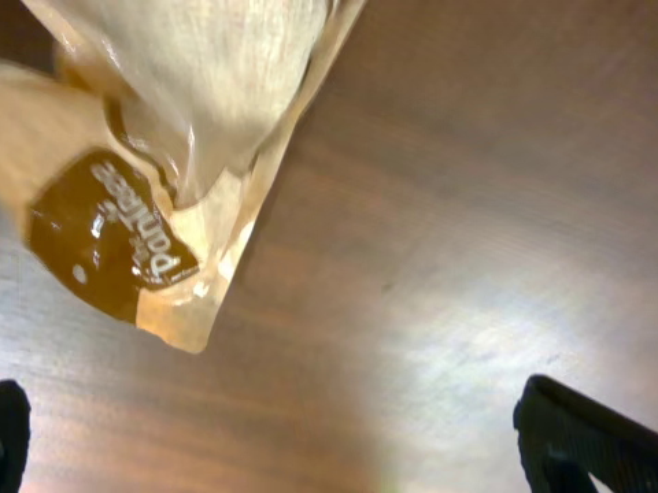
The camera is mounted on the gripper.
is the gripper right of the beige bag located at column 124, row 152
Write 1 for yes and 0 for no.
1

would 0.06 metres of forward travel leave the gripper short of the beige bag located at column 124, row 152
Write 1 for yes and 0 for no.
1

